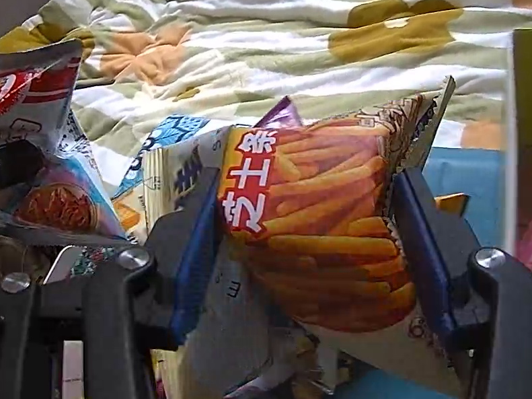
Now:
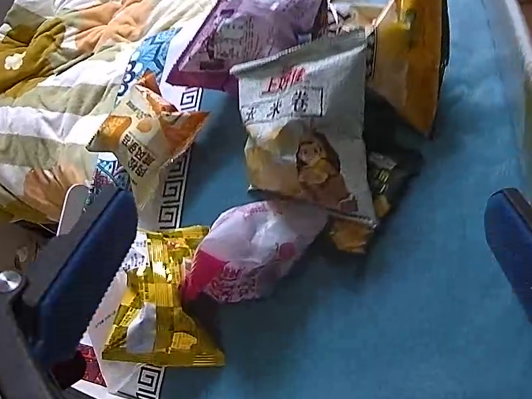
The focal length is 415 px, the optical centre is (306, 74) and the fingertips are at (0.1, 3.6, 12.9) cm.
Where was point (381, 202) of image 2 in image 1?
[342, 372]
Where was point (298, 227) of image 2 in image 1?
[267, 376]
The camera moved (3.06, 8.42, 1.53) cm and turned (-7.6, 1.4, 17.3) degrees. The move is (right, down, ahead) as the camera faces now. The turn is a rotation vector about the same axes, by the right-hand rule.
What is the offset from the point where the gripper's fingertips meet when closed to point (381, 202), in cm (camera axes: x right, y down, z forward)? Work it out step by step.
In image 1: (342, 372)
Lens distortion: too large to triangulate
Estimated depth ≈ 25.4 cm
Right of the camera ≈ 4.8 cm
Down from the camera ≈ 8.2 cm
Offset = (right, down, depth) - fingertips = (4.8, 8.2, 25.4) - (0.1, 3.6, 12.9) = (4.7, 4.6, 12.5) cm
Between the fingers? no
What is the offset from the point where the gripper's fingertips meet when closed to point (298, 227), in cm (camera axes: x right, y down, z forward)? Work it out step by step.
In image 1: (267, 376)
Lens distortion: too large to triangulate
Estimated depth ≈ 24.7 cm
Right of the camera ≈ -0.5 cm
Down from the camera ≈ 9.6 cm
Offset = (right, down, depth) - fingertips = (-0.5, 9.6, 24.7) - (0.1, 3.6, 12.9) = (-0.6, 6.0, 11.8) cm
Between the fingers? no
